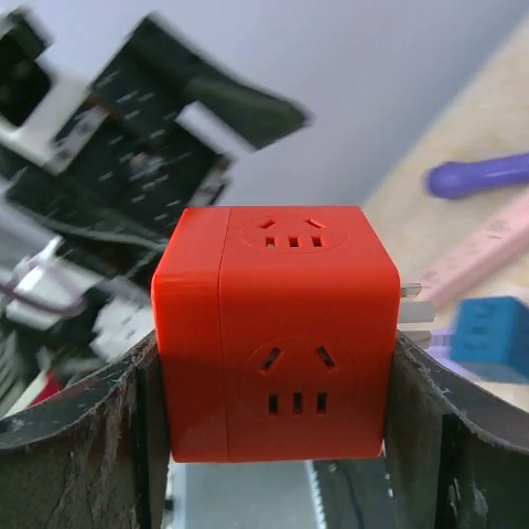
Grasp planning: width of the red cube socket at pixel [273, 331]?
5.7 cm
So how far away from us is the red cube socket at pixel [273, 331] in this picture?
11.2 cm
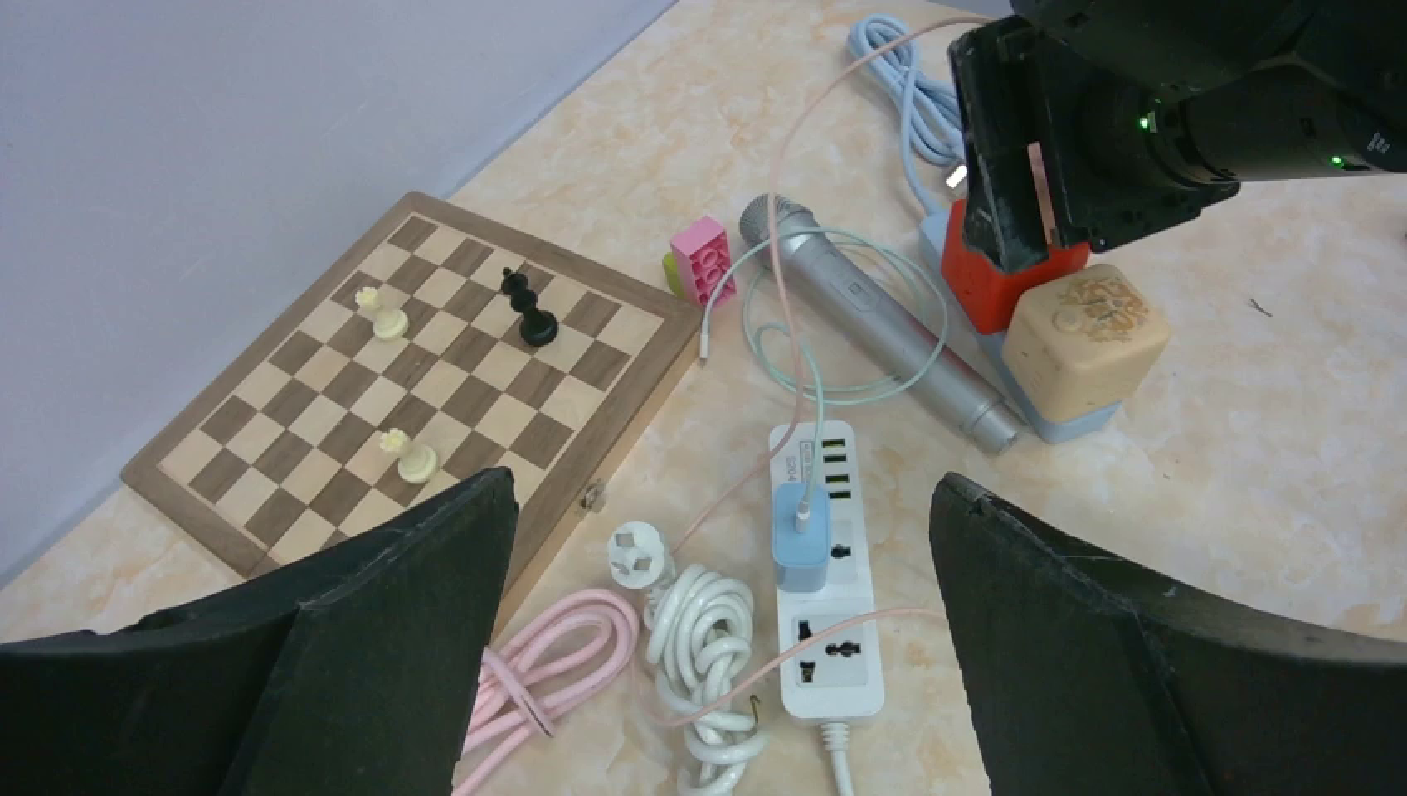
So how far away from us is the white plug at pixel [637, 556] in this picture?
36.8 cm
